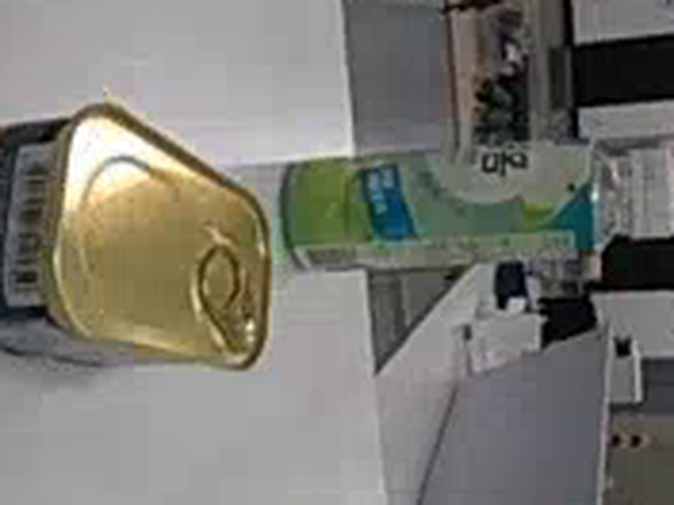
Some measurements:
I want the one farther from the camera, the can at (78, 239) or the surface at (426, 246). Use a full sentence.
Answer:
Depth comparison of the can at (78, 239) and the surface at (426, 246): the farther is the surface at (426, 246).
